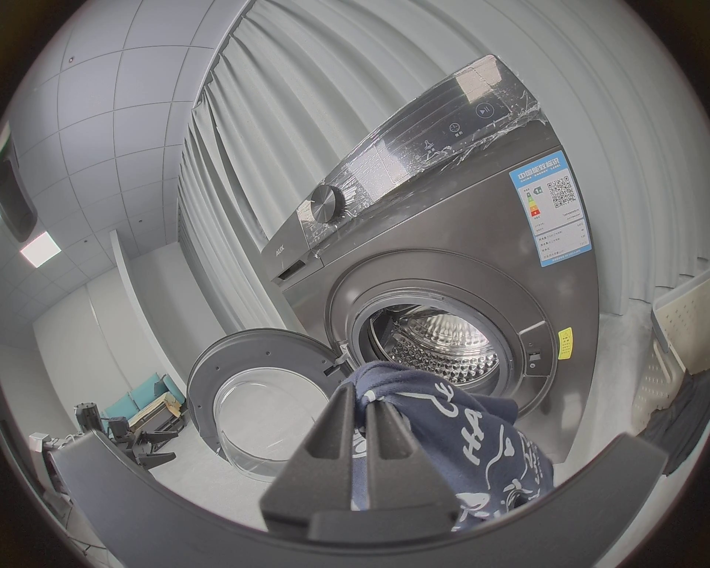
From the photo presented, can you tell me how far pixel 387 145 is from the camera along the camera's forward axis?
0.679 ft

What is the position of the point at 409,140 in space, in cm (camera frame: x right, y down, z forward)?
(6.2, -16.7, 18.9)

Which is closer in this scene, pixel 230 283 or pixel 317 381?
pixel 317 381

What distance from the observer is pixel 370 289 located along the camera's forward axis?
342 millimetres

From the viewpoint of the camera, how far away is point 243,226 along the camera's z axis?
4.300 ft

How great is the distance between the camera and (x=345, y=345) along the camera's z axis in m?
0.463

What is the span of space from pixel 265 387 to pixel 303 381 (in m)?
0.091

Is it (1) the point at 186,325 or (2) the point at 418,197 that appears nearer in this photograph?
(2) the point at 418,197

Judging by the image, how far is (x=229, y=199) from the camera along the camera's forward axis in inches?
50.62

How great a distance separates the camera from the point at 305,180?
943 millimetres

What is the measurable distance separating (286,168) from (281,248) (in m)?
0.839

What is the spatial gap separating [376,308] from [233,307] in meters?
2.255

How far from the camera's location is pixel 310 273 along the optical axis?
0.393m

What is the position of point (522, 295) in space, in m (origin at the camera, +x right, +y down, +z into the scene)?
(0.211, 0.016, 0.196)

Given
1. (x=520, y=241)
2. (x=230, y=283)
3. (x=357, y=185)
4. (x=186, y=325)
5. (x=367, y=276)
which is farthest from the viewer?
(x=186, y=325)

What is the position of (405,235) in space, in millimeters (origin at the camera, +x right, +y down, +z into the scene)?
(66, -65, 248)

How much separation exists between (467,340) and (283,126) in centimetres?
136.4

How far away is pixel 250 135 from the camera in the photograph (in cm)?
99.3

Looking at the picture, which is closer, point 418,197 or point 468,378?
point 418,197

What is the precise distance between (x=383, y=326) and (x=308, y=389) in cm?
32.5

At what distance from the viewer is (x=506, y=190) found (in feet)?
0.521

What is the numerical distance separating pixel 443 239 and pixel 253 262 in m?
1.405

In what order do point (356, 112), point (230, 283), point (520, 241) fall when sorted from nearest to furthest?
point (520, 241)
point (356, 112)
point (230, 283)
